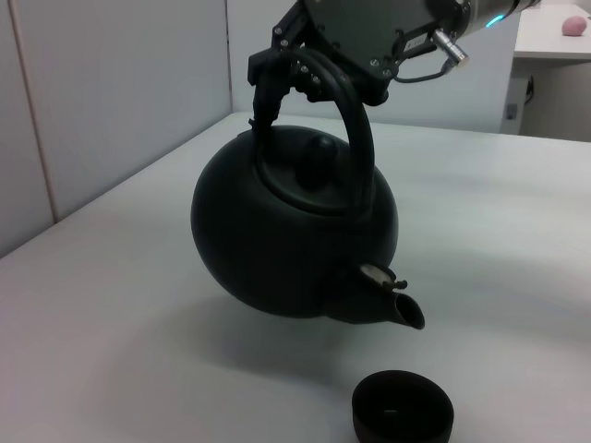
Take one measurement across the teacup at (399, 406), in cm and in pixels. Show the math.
Actual span ≈ 5.1 cm
Edges: (352, 406), (452, 406)
Span in pixels = 452 - 352 = 100 px
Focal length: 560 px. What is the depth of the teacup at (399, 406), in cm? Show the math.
Distance = focal length × actual span / span in pixels = 560 × 5.1 / 100 = 28.6 cm
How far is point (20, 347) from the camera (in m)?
0.38
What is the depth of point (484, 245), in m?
0.50
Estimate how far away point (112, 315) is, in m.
0.41
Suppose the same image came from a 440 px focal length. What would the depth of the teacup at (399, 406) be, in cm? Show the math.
Distance = focal length × actual span / span in pixels = 440 × 5.1 / 100 = 22.4 cm
